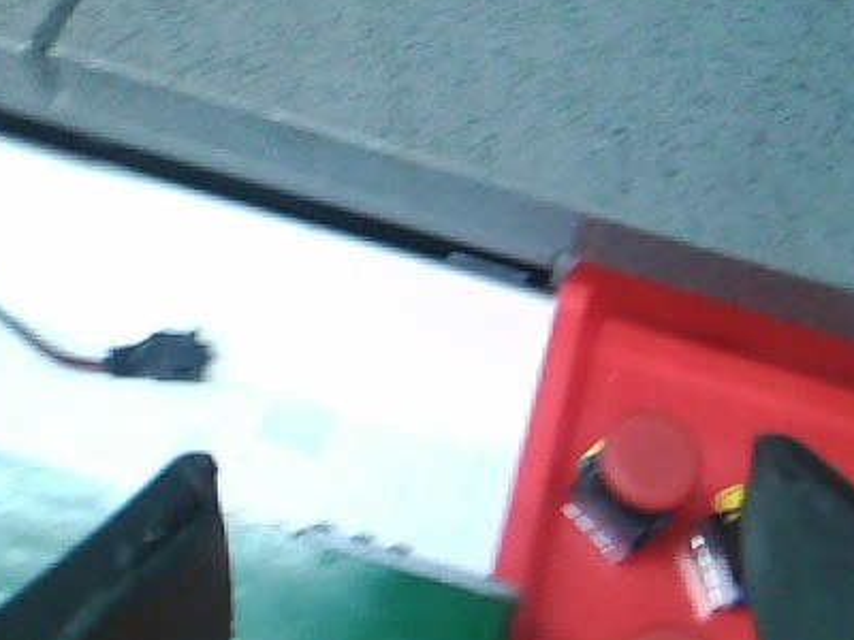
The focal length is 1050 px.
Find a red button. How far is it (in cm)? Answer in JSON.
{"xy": [647, 459], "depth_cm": 38.5}
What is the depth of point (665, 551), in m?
0.444
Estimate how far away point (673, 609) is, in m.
0.432
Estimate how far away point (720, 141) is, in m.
0.445
